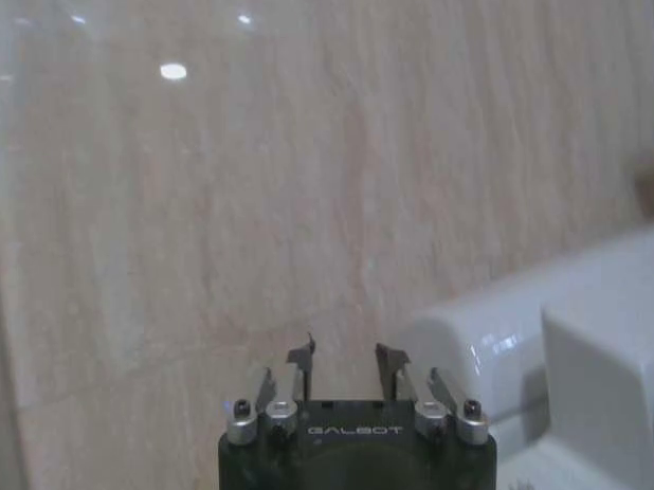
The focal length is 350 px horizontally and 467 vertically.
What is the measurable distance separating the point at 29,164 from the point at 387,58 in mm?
430

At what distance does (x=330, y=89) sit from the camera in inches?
18.01

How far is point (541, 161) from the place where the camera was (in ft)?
1.789

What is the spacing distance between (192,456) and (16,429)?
0.523 ft

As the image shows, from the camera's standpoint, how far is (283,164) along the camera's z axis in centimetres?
43.4

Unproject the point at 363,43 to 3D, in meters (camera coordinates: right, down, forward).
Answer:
(0.050, -0.208, 0.476)

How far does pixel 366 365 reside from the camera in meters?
0.433

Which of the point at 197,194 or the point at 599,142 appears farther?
the point at 599,142

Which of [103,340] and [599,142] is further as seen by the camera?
[599,142]

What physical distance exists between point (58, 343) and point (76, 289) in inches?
1.66

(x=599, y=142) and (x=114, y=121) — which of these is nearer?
(x=114, y=121)

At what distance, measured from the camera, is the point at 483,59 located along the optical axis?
531 mm

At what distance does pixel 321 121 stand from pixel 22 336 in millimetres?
362

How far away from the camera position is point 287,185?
433mm

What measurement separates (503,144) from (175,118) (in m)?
0.465

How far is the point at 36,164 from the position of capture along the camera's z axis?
0.355 m

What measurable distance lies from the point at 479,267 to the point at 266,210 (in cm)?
30.8

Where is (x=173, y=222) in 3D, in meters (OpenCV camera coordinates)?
(-0.174, -0.019, 0.390)

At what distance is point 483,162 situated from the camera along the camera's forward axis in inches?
20.11

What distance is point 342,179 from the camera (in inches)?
17.83

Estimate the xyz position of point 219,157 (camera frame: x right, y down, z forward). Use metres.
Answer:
(-0.128, -0.079, 0.414)
